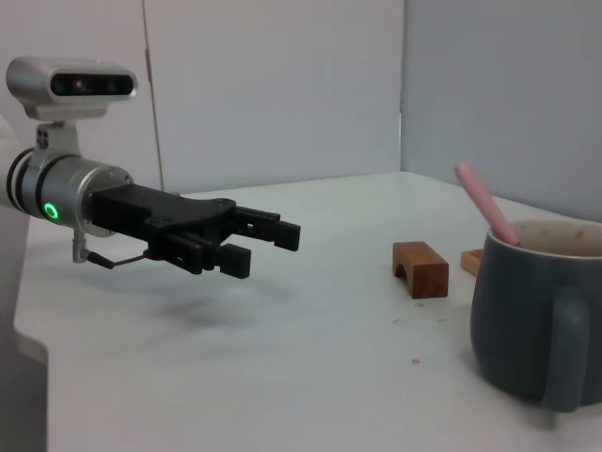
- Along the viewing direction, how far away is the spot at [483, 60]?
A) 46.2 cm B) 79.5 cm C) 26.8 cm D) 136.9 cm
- B
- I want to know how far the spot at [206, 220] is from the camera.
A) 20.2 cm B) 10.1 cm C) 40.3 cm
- C
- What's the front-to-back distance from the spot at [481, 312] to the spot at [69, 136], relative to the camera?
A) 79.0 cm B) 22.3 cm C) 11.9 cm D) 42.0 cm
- C
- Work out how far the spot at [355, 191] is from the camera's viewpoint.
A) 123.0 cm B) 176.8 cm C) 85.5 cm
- C
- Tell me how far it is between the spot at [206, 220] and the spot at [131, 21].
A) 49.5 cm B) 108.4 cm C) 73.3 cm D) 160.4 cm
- A
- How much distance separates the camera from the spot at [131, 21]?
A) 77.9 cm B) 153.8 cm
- A
